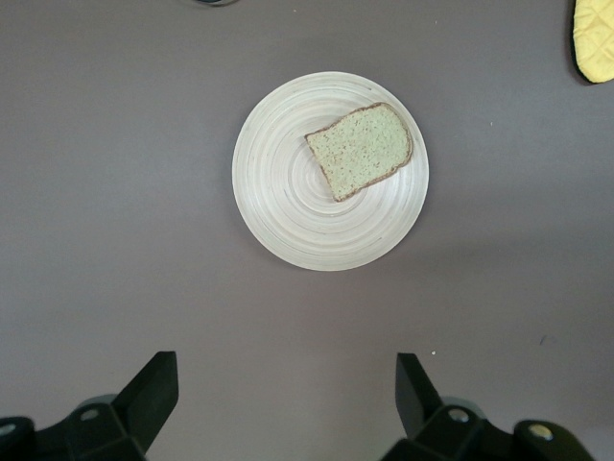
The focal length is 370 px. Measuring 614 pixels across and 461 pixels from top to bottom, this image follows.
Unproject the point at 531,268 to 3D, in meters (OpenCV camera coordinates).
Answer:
(0.370, 0.056, 0.618)

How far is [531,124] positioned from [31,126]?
812 millimetres

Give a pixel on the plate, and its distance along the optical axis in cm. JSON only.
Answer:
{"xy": [288, 202], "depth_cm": 60.5}

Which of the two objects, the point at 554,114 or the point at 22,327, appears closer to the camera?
the point at 554,114

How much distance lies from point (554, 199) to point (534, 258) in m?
0.102

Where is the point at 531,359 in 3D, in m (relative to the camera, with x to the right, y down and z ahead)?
(0.386, 0.217, 0.641)

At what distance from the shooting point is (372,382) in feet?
2.152

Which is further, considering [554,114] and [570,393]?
[570,393]

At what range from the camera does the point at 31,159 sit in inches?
24.29

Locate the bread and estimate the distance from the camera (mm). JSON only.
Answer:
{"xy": [362, 149], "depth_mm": 566}

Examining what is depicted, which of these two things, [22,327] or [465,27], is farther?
[22,327]

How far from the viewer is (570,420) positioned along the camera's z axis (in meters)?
0.655

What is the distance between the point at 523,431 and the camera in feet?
0.317

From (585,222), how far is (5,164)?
3.175 feet

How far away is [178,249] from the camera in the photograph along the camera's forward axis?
633 mm

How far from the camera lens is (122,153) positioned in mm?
611

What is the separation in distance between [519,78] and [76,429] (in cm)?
68.5

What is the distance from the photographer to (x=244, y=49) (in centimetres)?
58.6

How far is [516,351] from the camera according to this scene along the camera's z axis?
64.0 cm
